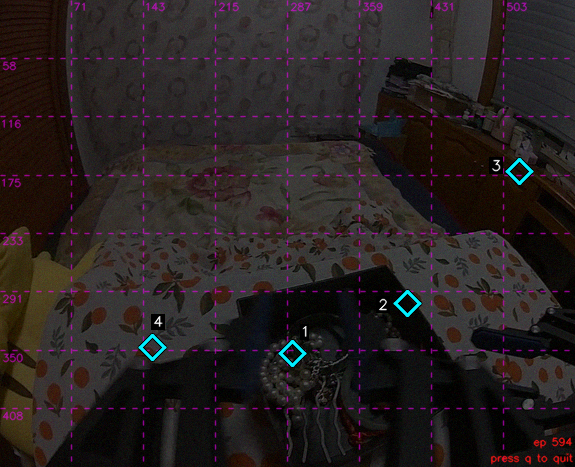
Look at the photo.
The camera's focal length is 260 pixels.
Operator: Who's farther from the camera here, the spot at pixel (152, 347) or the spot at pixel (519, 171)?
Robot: The spot at pixel (519, 171)
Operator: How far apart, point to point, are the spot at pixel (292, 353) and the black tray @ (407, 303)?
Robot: 0.098 m
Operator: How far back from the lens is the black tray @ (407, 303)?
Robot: 0.184 m
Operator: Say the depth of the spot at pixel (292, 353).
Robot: 0.178 m
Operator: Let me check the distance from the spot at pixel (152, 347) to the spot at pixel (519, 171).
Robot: 1.502 m
